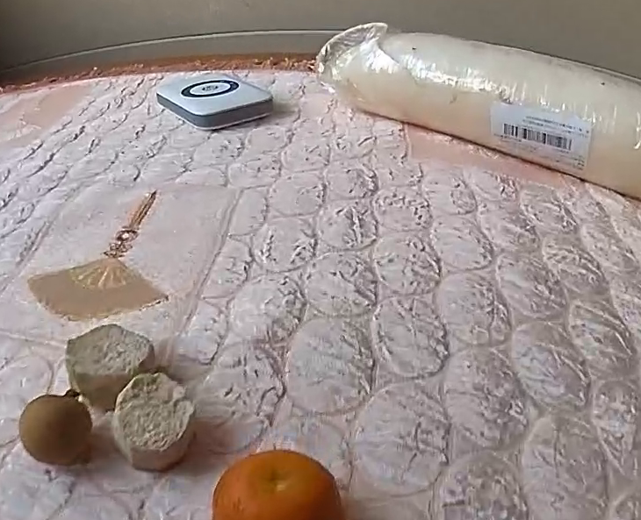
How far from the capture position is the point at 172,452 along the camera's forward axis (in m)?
0.147

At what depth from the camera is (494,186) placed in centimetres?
29.6

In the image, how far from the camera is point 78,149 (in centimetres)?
35.5

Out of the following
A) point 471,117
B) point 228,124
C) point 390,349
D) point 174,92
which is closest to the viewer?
point 390,349

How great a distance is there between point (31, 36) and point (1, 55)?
0.068m

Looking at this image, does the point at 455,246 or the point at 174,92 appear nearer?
the point at 455,246

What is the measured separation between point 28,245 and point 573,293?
0.268m

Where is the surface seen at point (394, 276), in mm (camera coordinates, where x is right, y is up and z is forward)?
(31, -6, 229)

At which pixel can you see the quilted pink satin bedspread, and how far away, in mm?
(563, 402), 174 mm

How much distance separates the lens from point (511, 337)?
0.200 meters

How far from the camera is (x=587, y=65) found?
60.9cm

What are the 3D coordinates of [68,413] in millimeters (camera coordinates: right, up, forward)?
(-78, -45, 150)

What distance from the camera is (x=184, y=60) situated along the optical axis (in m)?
0.529

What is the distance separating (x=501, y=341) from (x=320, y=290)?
75mm

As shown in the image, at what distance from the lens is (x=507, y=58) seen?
0.305 metres

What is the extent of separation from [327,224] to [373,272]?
0.040 m

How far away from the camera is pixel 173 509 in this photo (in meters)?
0.140

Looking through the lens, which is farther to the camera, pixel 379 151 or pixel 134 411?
pixel 379 151
